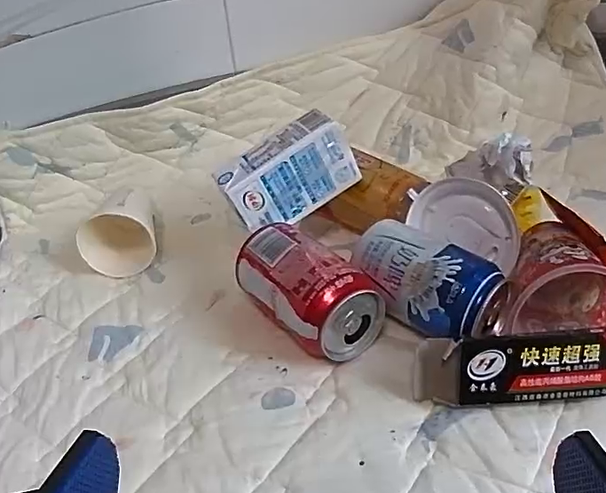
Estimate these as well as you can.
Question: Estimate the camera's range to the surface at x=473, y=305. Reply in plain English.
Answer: Roughly 33.5 centimetres.

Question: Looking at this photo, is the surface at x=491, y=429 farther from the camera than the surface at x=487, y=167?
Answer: No

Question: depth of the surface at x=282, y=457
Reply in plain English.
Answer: It's about 31.4 centimetres away.

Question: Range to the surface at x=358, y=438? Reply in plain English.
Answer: About 32.0 centimetres from the camera.

